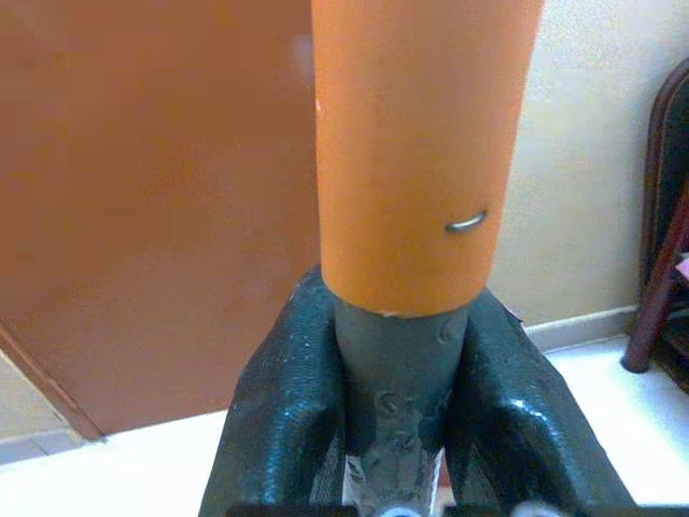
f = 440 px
In this picture, how far from the camera is the point at (x=556, y=102)? Tell me briefly.
Answer:
27.9 inches.
When you look at this picture and think about how far things are from the camera, which would you say is nearer, the point at (x=282, y=368) or the point at (x=640, y=235)? Answer in a sentence.
Answer:
The point at (x=282, y=368) is closer to the camera.
Are the camera and the point at (x=51, y=432) less than 60 inches apart?
Answer:
Yes.
